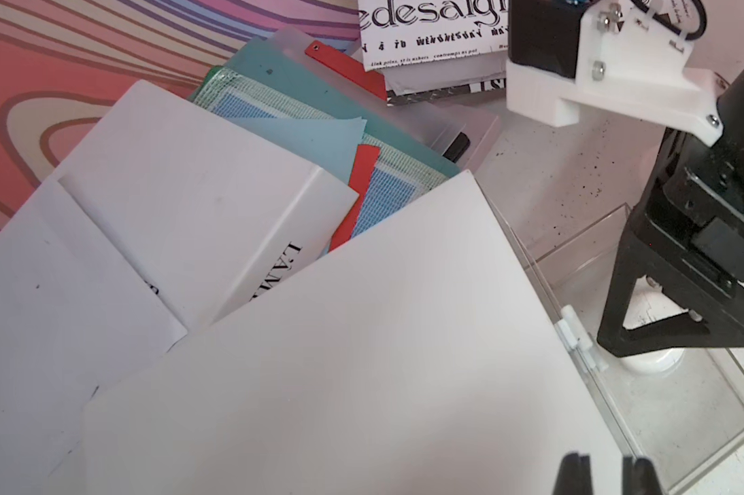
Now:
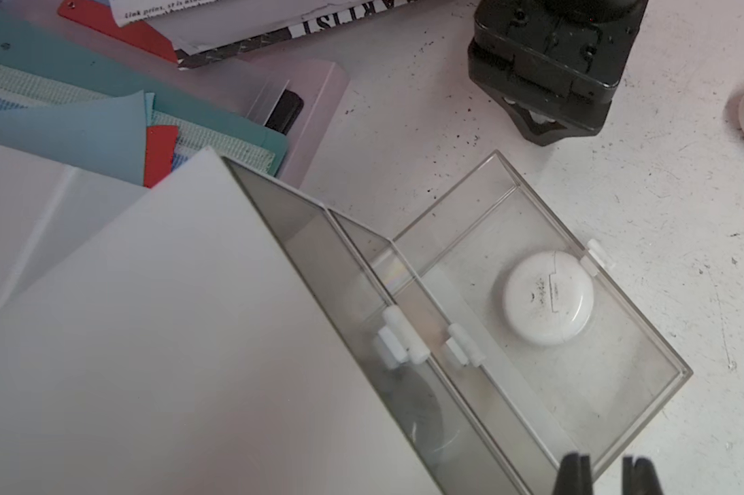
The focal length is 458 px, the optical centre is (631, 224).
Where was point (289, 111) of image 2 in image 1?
[459, 148]
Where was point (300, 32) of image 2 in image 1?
[477, 89]
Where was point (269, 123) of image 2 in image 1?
[446, 154]
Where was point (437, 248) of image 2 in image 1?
[556, 276]
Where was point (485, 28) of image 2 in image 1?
moved
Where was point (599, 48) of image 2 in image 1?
moved
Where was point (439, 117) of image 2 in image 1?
[570, 169]
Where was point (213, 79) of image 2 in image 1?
[407, 115]
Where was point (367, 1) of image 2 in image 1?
hidden
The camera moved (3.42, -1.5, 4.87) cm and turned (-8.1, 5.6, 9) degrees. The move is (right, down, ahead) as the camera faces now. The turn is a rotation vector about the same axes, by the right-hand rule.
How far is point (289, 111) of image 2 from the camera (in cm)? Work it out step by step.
Match in image 1: (459, 148)
Lens distortion: small
Corrected for the turn = (459, 148) rotated by (8.1, -5.6, -9) degrees = (384, 109)
Shift in x = 384 − 289 = 95 px
Pixels from centre = 384 − 631 = -247 px
Depth = (focal length × move right − pixels from centre × move ahead) ÷ shift = (458 × 3.42 − (-247) × 4.87) ÷ 95 = (1566.36 − (-1202.89)) ÷ 95 = 2769.25 ÷ 95 = 29.1 cm
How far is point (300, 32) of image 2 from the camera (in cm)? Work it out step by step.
Match in image 1: (477, 89)
Lens distortion: small, but non-square pixels can throw off triangulation
Estimated depth ≈ 29.9 cm
